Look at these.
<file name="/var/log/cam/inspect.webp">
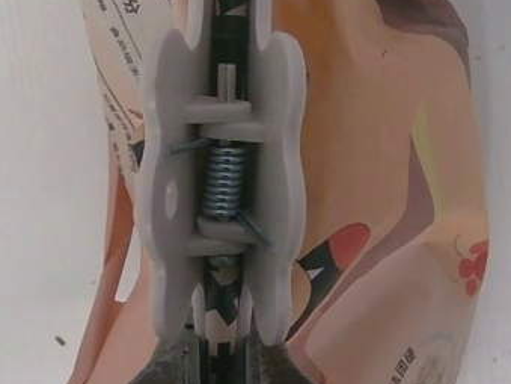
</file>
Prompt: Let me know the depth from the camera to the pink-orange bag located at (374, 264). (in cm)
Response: about 18.0 cm

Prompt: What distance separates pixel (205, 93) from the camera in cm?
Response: about 11.1 cm

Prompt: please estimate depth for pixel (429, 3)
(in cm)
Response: about 22.1 cm

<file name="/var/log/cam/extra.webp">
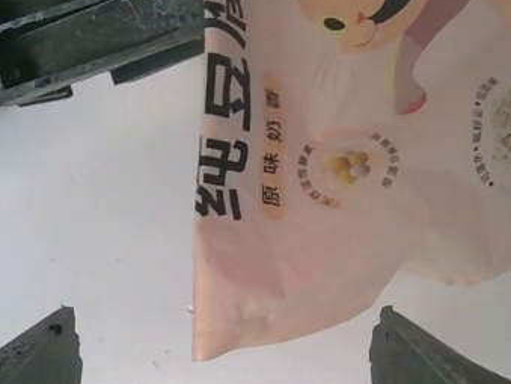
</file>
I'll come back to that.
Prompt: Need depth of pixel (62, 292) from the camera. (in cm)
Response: about 40.2 cm

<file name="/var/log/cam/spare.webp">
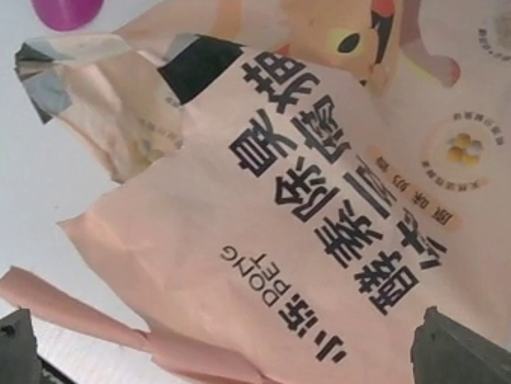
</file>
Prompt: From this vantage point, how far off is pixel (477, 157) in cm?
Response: about 30.7 cm

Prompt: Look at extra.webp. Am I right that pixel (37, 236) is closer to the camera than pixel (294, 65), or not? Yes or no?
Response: no

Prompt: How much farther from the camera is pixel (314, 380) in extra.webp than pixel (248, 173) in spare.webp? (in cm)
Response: 6.4 cm

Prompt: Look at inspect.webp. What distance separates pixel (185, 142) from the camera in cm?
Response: about 10.6 cm

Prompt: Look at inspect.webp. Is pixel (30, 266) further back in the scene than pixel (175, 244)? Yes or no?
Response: yes

